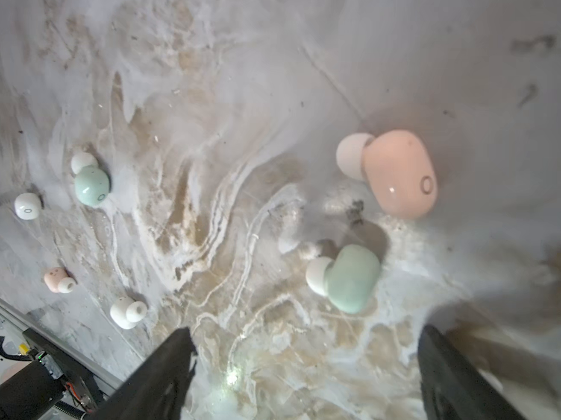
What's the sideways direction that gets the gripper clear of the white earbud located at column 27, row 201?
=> right
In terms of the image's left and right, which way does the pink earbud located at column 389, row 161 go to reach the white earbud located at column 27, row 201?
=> left
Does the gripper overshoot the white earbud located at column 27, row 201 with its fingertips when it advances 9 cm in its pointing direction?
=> Nope
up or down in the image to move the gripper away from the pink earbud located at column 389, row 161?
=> down
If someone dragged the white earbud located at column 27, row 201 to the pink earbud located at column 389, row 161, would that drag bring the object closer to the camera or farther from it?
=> closer
